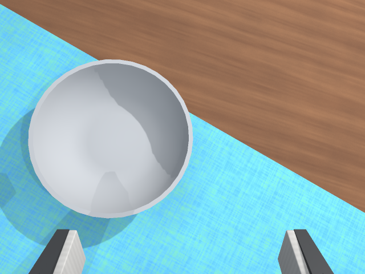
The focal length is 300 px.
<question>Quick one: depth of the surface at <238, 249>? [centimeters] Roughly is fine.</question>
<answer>23 centimeters.</answer>
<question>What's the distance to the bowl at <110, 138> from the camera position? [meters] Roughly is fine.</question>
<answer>0.23 meters.</answer>
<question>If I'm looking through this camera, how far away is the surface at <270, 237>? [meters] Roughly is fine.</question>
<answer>0.24 meters.</answer>
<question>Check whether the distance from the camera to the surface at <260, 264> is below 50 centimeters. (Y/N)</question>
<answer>Y.</answer>
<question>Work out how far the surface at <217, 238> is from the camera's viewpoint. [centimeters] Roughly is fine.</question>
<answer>23 centimeters.</answer>
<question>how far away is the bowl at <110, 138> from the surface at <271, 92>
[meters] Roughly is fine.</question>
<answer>0.14 meters.</answer>
